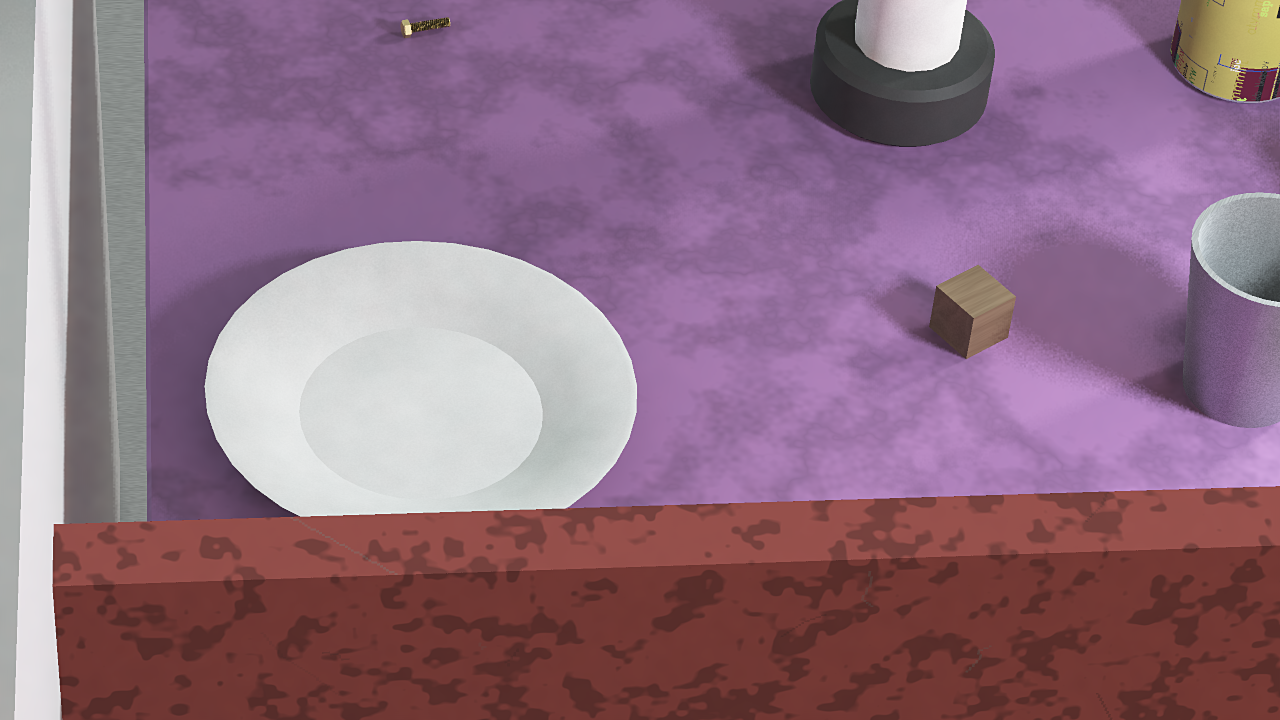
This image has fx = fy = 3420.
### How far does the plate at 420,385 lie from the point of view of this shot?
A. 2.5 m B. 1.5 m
B

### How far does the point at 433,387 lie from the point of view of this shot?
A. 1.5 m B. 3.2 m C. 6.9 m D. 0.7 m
A

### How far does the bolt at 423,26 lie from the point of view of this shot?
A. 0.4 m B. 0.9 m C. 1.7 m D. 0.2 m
C

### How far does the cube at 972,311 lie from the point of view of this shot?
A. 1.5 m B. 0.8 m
A

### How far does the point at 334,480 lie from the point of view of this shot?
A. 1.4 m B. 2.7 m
A

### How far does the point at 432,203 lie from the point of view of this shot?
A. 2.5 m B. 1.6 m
B

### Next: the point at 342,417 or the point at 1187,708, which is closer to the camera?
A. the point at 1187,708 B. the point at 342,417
A

